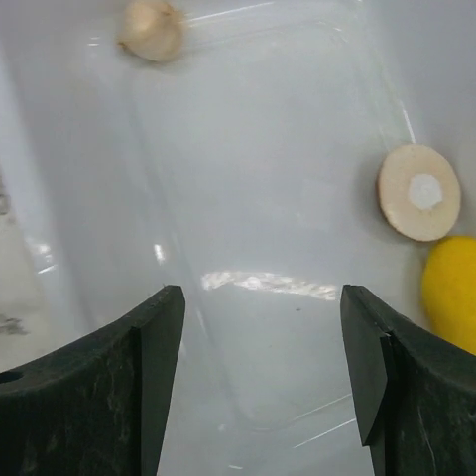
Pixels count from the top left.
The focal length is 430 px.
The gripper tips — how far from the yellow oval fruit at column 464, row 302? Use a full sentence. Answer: Distance from the claw tips to the yellow oval fruit at column 464, row 302 is estimated at 23.3 centimeters.
